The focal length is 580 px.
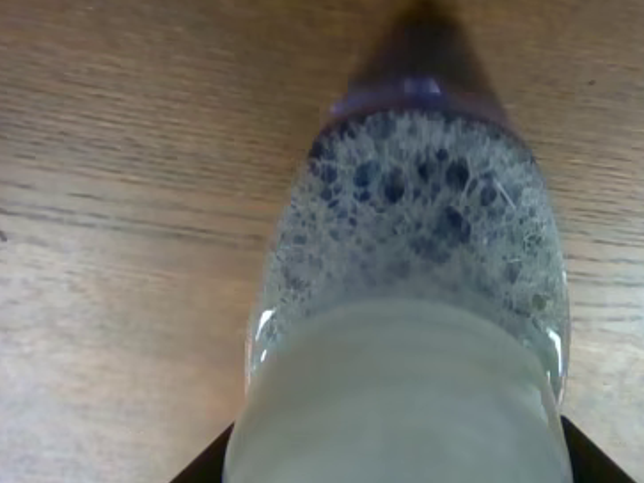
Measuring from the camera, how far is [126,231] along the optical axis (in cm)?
20.8

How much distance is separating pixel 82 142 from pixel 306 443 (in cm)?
16.0

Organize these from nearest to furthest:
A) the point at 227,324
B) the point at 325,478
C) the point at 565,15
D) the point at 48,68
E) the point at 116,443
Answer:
the point at 325,478 → the point at 565,15 → the point at 48,68 → the point at 227,324 → the point at 116,443

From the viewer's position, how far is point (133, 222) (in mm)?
206

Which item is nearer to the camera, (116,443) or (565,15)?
(565,15)

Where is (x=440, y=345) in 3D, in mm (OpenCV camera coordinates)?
(14, 12, 65)

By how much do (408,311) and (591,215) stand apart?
5.35 inches

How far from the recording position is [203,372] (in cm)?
23.7

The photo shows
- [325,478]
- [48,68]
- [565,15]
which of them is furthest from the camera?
[48,68]

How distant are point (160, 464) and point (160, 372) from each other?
58 mm

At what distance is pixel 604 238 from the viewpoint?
182 mm

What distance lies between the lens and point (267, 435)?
0.07 meters

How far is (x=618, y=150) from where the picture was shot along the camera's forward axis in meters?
0.17

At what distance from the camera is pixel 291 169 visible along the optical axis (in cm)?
18.7

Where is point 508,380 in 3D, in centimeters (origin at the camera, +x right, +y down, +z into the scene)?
(2.1, 1.6, 6.4)

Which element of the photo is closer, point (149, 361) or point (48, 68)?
point (48, 68)

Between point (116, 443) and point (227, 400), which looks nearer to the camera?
point (227, 400)

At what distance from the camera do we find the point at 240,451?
2.66 inches

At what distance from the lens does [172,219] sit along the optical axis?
0.665 ft

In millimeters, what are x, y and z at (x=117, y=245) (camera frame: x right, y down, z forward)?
(-69, 2, 211)

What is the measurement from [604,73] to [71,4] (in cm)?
15.1

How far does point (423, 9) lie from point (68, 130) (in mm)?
115
